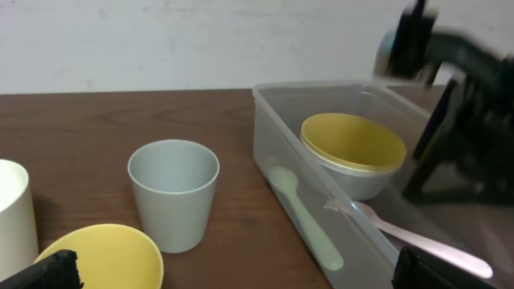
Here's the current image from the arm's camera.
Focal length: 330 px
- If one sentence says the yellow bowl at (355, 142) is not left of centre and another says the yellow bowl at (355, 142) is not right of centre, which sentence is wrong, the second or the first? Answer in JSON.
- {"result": "the second"}
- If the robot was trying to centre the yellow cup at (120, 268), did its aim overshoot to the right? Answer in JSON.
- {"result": "yes"}
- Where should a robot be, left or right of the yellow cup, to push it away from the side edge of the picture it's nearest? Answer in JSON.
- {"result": "left"}
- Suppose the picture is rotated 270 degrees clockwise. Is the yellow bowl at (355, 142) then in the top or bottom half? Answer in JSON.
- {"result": "top"}
